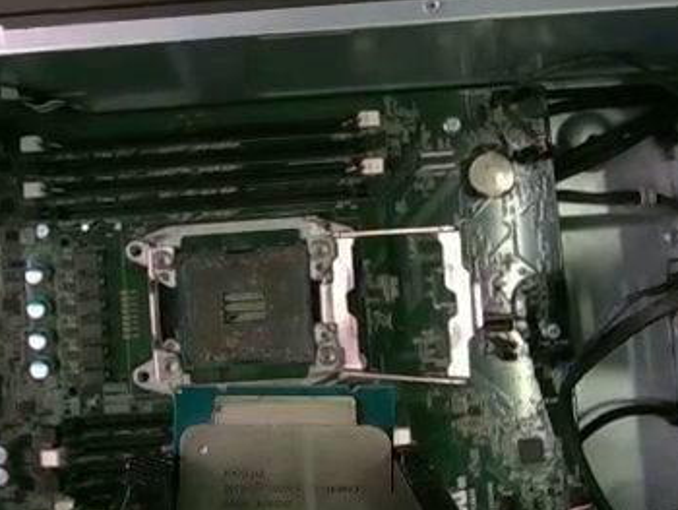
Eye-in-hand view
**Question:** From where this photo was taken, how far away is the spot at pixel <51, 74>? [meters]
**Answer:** 0.273 m

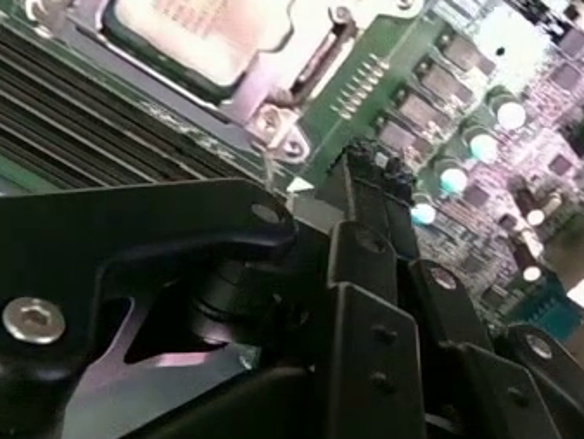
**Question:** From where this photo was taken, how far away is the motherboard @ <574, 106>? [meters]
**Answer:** 0.207 m

